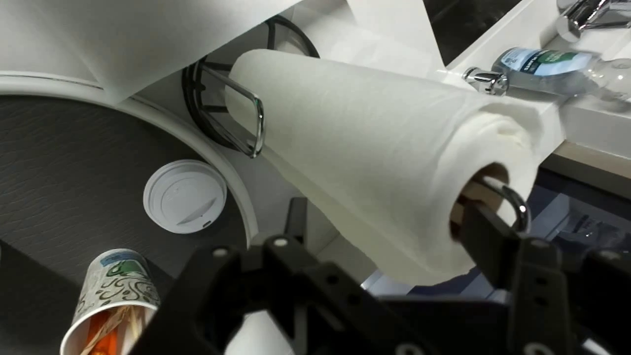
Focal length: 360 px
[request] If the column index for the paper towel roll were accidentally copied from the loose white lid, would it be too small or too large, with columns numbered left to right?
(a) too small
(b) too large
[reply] a
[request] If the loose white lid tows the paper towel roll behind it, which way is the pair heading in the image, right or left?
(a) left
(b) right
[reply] a
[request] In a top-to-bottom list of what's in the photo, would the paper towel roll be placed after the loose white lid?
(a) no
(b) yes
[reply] a
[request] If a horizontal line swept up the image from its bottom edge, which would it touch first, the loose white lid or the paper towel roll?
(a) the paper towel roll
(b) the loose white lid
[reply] b
